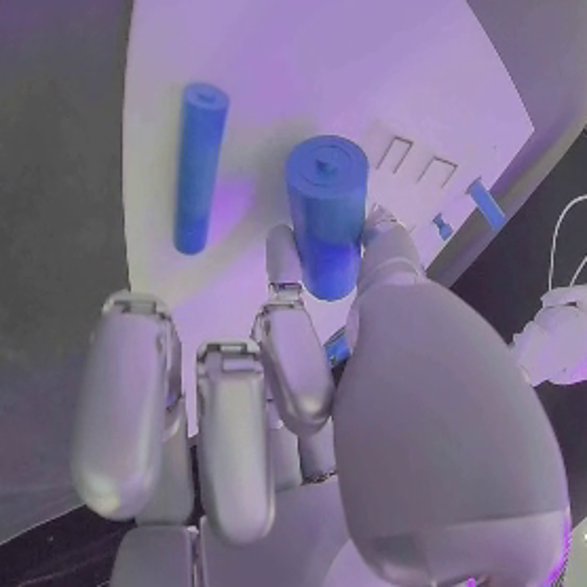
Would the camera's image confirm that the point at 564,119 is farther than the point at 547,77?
Yes

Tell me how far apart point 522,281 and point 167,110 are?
841 millimetres

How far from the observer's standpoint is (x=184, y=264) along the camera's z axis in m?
0.133

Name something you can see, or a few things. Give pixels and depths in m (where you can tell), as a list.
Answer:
- short blue cylinder (330, 210)
- slimmer blue pin (197, 163): 0.085 m

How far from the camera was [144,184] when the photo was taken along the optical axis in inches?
3.71

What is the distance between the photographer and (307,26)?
0.267ft

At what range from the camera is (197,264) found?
13.8 centimetres

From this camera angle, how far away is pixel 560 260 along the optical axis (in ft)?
1.690

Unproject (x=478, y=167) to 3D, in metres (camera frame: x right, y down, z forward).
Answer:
(0.175, -0.102, 0.228)

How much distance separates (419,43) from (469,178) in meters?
0.176

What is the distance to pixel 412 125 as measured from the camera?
0.144m

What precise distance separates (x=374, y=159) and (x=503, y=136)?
182 millimetres

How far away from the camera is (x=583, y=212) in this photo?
0.451 meters

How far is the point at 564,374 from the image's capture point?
9.91 inches

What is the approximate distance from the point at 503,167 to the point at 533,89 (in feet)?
0.349

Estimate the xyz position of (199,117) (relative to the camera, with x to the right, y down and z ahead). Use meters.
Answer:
(-0.029, -0.041, 0.077)

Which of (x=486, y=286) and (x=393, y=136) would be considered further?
(x=486, y=286)
